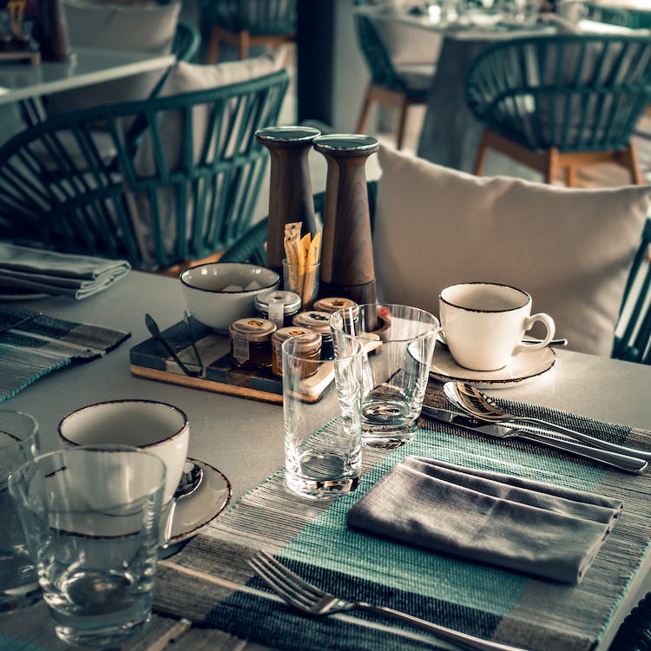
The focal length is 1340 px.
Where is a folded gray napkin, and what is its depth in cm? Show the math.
Position in the image: (488, 516)
Endpoints: (358, 501), (605, 535)
Size in pixels = sqrt((605 - 358)^2 + (535 - 501)^2) = 249 px
Physical size: about 19.3 cm
Depth = focal length * physical size / size in pixels = 1340 * 19.3 / 249 = 103.9 cm
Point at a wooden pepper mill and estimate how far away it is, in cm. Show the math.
Position in the image: (347, 219)
Endpoints: (342, 134), (366, 325)
Size in pixels = sqrt((366 - 342)^2 + (325 - 134)^2) = 193 px
Physical size: about 19.3 cm
Depth = focal length * physical size / size in pixels = 1340 * 19.3 / 193 = 134.0 cm
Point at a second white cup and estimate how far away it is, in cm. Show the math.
Position in the image: (134, 431)
Endpoints: (66, 416), (186, 445)
Size in pixels = sqrt((186 - 66)^2 + (445 - 416)^2) = 123 px
Physical size: about 9.6 cm
Depth = focal length * physical size / size in pixels = 1340 * 9.6 / 123 = 104.6 cm
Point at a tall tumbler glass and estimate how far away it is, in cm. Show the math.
Position in the image: (322, 417)
Endpoints: (310, 334), (324, 496)
Size in pixels = sqrt((324 - 310)^2 + (496 - 334)^2) = 163 px
Physical size: about 13.2 cm
Depth = focal length * physical size / size in pixels = 1340 * 13.2 / 163 = 108.5 cm
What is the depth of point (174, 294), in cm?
148.8
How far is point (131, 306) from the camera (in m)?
1.452
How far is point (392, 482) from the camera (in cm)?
107.1
